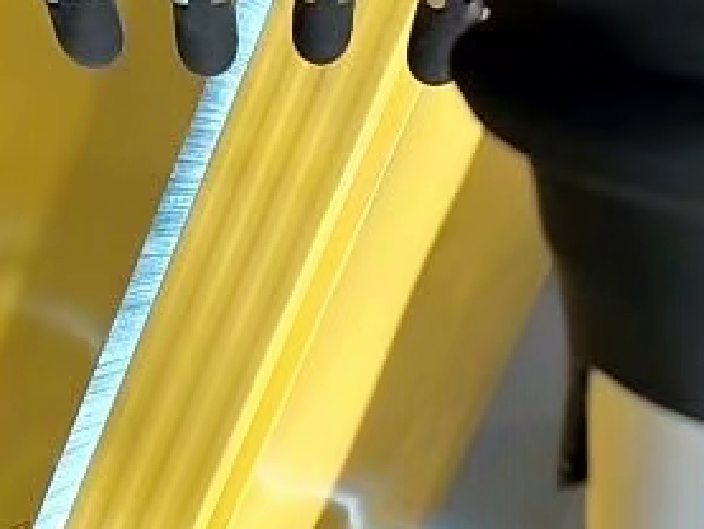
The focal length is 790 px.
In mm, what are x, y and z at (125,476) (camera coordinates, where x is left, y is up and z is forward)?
(62, -58, 214)

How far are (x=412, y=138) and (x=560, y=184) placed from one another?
16.3 cm

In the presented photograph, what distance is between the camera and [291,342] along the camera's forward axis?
8.26 inches

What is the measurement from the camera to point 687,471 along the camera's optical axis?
0.07 meters

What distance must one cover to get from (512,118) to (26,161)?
0.50m

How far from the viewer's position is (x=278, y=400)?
21.2 cm

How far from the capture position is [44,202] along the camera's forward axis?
535 millimetres

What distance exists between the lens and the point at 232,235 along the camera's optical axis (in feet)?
0.69

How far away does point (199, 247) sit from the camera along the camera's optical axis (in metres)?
0.21

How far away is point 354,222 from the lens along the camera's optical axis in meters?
0.21

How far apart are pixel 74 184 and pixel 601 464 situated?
53.7cm

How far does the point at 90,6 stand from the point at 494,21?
105 millimetres

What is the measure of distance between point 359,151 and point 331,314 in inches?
1.79

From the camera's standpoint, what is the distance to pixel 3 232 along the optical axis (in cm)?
51.0

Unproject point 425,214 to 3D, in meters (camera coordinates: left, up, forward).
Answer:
(-0.023, 0.016, 0.264)

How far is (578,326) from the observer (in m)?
0.07

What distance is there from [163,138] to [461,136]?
0.42 metres

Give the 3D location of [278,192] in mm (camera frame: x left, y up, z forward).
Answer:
(20, 19, 207)
